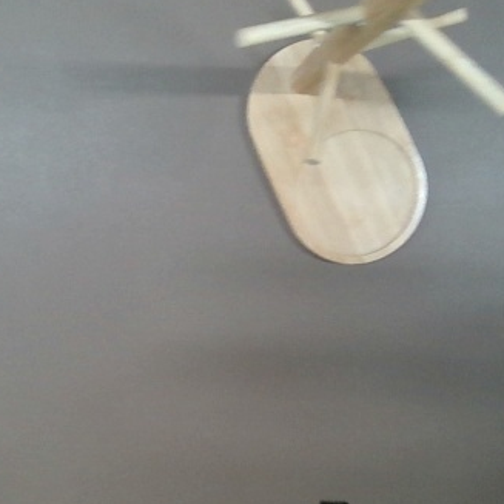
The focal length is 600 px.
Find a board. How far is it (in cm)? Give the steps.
Position in the image: (352, 208)
Edges: (270, 181), (402, 121)
Size in the image = √((402 - 270)² + (181 - 121)²) = 145 px
True size ≈ 13.7 cm
Distance from the camera = focal length × true size / size in the image = 600 × 13.7 / 145 = 56.7 cm
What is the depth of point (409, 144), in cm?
57.1
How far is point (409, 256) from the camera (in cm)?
60.1
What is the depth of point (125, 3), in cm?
55.5
